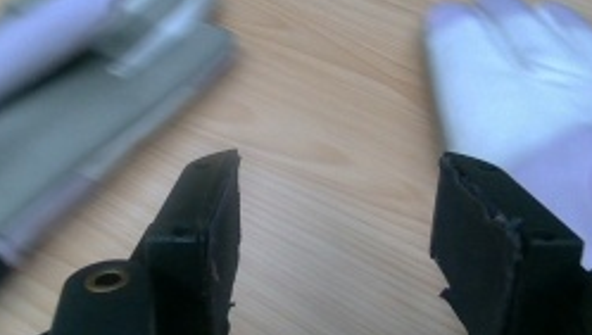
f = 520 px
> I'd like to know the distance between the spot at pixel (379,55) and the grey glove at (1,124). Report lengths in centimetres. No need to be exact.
About 18 centimetres.
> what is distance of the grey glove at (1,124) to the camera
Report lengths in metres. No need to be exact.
The depth is 0.20 metres.
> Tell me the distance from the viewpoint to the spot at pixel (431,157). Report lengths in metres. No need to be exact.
I'd say 0.23 metres.
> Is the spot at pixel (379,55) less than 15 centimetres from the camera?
No.
